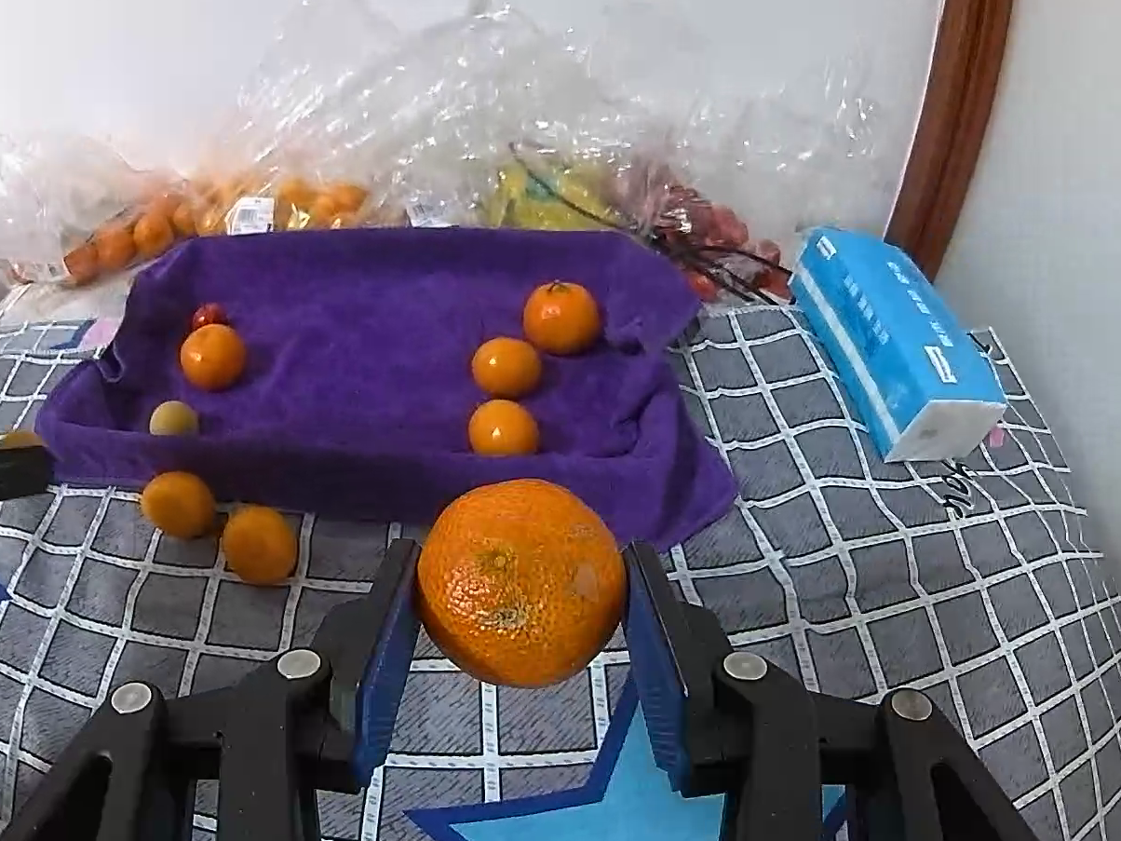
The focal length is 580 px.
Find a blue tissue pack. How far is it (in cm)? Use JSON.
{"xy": [927, 396], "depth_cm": 24.4}
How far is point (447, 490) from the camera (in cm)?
24.6
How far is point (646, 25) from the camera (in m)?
0.291
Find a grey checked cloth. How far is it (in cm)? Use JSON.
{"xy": [958, 581], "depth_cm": 22.0}
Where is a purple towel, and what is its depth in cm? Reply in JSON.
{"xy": [353, 400], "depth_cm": 30.9}
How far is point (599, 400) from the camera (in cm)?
31.2
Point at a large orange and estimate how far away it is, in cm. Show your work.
Position in the image: (519, 564)
Endpoints: (418, 583), (625, 583)
Apparent size = 625 − 418 = 207 px
Real size ≈ 3.9 cm
Distance from the camera = focal length × real size ÷ apparent size = 580 × 3.9 ÷ 207 = 10.9 cm
